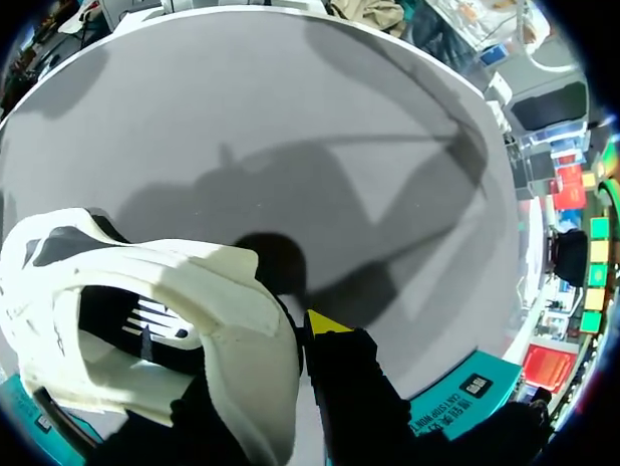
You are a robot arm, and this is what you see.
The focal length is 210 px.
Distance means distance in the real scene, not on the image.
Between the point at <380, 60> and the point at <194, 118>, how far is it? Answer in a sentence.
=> My estimate is 279 mm.
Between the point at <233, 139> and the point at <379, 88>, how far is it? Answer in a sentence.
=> My estimate is 203 mm.
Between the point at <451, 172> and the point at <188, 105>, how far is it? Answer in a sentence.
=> My estimate is 353 mm.
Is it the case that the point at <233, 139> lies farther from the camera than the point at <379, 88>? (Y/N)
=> N
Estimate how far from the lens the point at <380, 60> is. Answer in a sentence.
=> It's 233 mm away.
